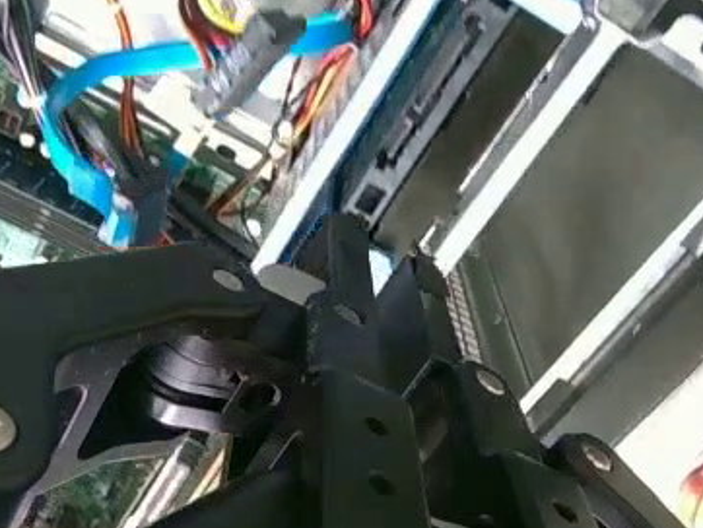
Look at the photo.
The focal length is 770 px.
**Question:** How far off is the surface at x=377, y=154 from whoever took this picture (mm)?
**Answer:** 191 mm

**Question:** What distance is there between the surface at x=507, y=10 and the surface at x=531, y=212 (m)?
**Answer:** 0.153 m

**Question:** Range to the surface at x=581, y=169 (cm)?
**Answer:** 29.5 cm

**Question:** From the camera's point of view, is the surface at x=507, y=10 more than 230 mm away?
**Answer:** no

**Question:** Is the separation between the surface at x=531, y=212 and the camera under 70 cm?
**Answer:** yes

